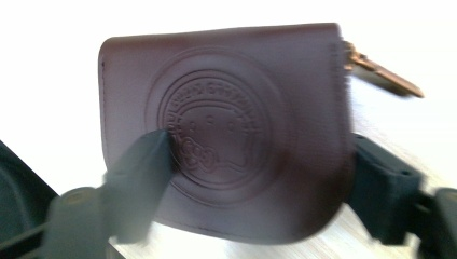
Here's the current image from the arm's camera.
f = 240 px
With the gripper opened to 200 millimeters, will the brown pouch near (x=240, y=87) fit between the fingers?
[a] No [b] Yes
[b] Yes
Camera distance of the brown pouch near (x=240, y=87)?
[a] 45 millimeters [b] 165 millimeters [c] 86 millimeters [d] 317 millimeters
[c] 86 millimeters
